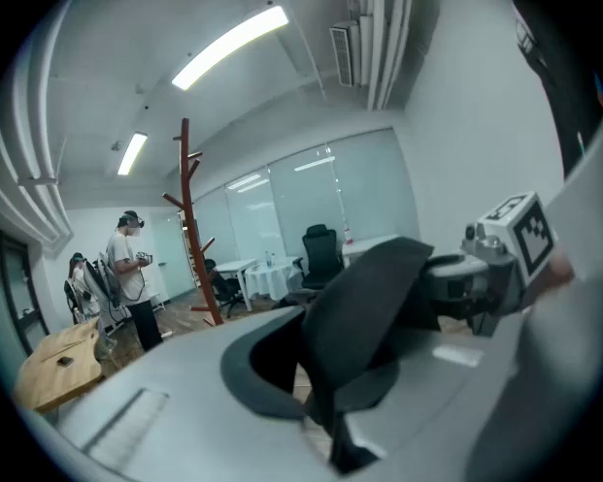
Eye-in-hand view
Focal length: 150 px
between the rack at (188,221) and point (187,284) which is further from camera point (187,284)
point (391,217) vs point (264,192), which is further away point (264,192)
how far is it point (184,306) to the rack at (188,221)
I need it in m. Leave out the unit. 3.62
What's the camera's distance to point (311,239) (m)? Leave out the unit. 2.26
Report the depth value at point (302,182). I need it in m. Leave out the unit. 2.41
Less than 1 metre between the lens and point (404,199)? No.
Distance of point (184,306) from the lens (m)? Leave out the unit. 2.72
